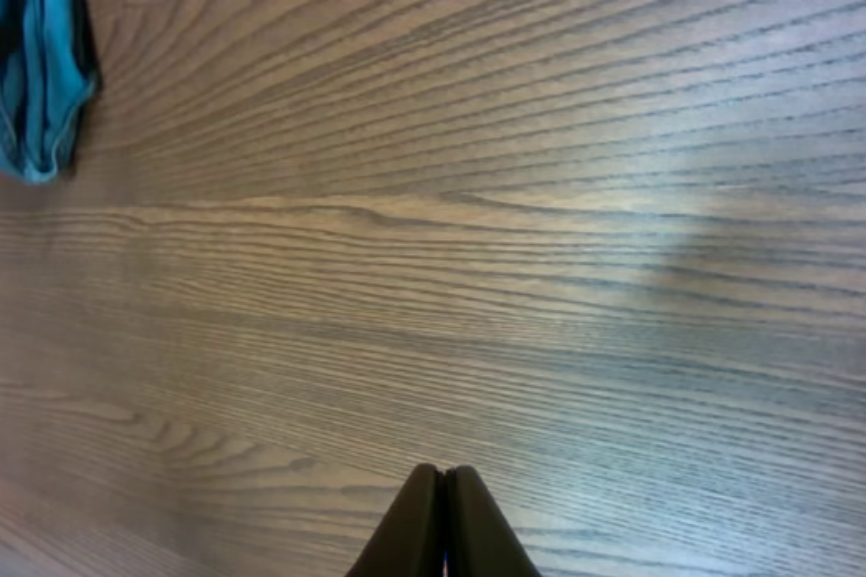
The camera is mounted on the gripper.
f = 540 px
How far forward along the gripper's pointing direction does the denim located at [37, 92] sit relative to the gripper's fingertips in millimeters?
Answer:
323 mm
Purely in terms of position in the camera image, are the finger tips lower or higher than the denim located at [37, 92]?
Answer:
Lower
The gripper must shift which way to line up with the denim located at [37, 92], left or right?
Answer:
Left
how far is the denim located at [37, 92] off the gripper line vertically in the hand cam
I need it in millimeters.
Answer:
Up by 47 mm
